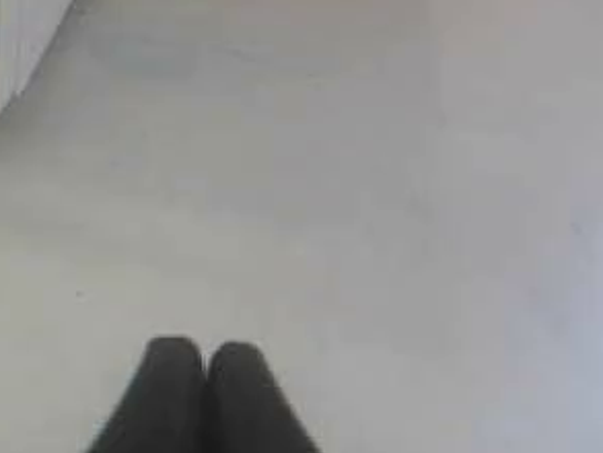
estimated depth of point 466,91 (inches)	20
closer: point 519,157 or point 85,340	point 85,340
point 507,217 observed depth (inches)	17
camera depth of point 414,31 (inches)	22
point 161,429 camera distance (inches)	4
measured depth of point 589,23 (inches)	24
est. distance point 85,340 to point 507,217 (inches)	8
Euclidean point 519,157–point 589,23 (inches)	7
